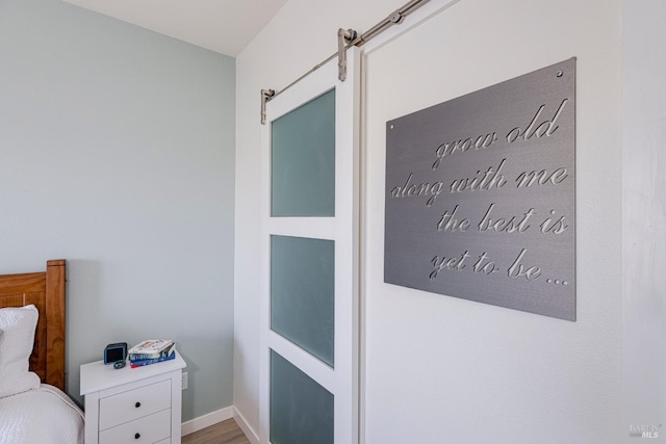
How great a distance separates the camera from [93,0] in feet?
5.65

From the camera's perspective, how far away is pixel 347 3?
4.32 feet

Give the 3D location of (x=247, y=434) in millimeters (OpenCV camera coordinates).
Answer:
(-567, 1403, 2066)

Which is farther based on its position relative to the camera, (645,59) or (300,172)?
(300,172)

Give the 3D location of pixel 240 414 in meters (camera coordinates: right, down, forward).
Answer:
(-0.64, 1.34, 2.18)

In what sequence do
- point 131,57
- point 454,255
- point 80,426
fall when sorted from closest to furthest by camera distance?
point 454,255, point 80,426, point 131,57

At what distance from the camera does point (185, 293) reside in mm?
2125

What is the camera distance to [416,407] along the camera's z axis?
103 centimetres

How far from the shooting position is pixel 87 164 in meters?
1.80

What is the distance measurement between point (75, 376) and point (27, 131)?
136 centimetres

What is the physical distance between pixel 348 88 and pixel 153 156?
4.70 feet

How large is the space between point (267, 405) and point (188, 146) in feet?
5.63

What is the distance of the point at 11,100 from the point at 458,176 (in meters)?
2.19

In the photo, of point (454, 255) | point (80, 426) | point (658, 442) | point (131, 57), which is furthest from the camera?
point (131, 57)

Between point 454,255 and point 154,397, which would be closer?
point 454,255

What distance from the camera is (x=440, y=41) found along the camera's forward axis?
970mm

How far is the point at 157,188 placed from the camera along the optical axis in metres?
2.02

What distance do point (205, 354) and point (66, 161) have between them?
147 centimetres

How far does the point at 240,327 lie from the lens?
87.5 inches

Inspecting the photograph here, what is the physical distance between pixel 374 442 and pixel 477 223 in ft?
3.04

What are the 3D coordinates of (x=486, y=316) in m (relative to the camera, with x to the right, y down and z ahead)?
(0.42, 0.26, 0.85)

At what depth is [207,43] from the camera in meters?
2.12

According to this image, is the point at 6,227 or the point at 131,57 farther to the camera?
the point at 131,57
